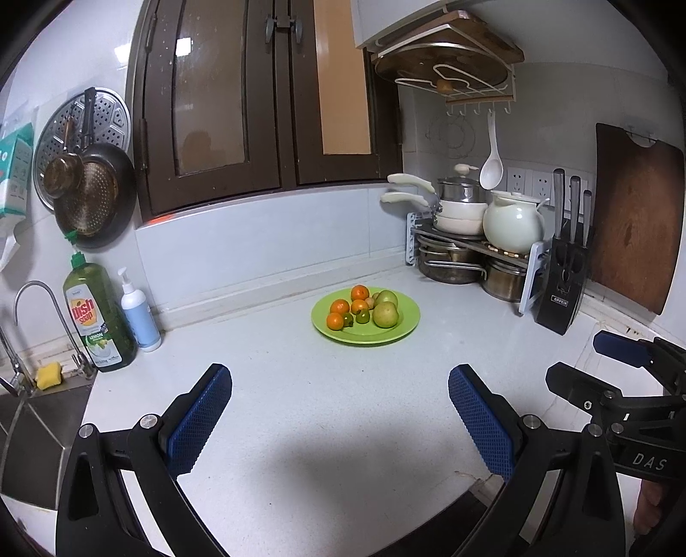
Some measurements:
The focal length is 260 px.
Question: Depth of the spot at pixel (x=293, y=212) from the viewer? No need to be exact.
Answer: 61 cm

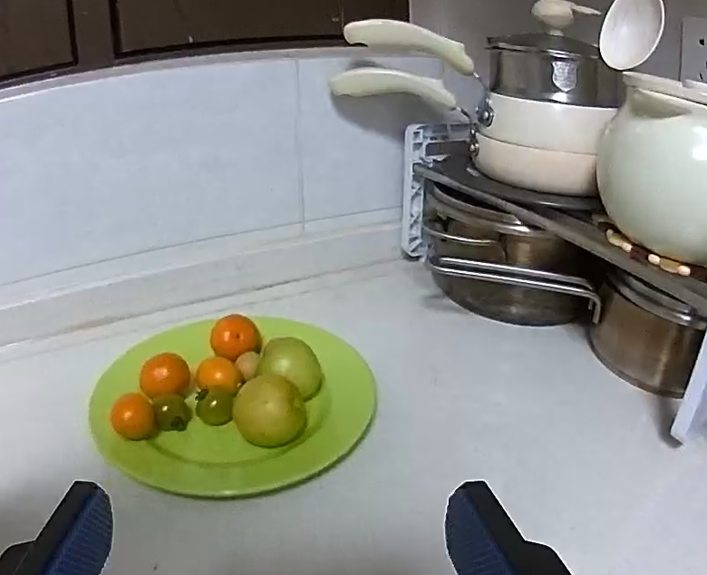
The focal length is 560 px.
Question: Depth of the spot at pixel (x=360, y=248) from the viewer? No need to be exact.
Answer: 67 cm

